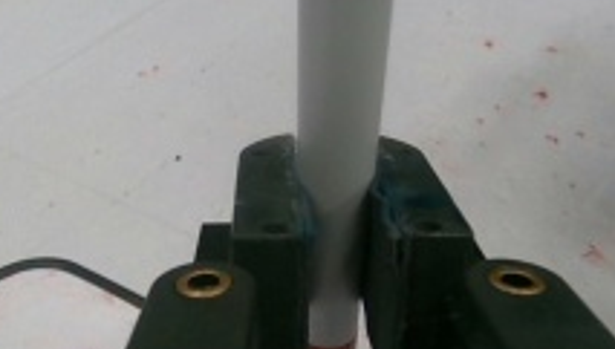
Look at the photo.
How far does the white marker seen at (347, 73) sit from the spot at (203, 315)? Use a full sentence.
Going straight from the spot at (203, 315) to the white marker seen at (347, 73) covers 3.4 centimeters.
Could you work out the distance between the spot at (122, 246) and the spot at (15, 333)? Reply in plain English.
Straight-line distance, the spot at (122, 246) to the spot at (15, 333): 3.8 centimeters.
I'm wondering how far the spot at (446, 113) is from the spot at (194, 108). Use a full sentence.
Measured in 3D, the distance from the spot at (194, 108) to the spot at (446, 113) is 9.3 centimeters.
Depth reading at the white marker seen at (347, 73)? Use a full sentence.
Looking through the camera, the white marker seen at (347, 73) is about 7.7 centimeters away.
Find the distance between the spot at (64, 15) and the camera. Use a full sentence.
From the lens, the spot at (64, 15) is about 28.2 centimeters away.
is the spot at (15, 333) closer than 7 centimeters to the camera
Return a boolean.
false
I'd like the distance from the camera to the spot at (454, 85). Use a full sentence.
The camera's distance to the spot at (454, 85) comes out to 25.0 centimeters.
